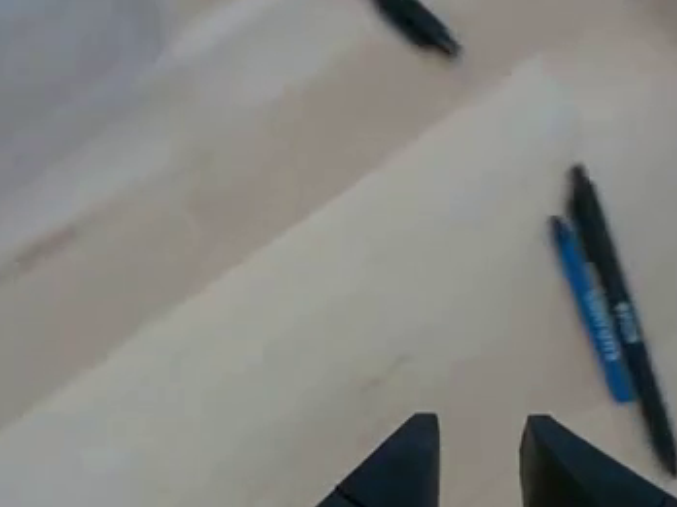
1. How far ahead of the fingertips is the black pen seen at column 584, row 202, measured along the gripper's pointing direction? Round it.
19 cm.
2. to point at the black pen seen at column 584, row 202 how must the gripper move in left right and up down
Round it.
6 cm right; 2 cm up.
